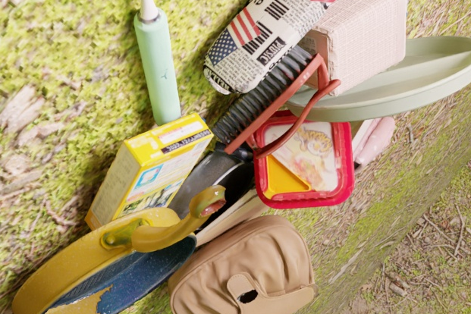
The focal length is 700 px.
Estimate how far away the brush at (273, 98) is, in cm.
71.3
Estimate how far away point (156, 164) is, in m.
0.65
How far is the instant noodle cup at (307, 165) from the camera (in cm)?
84.7
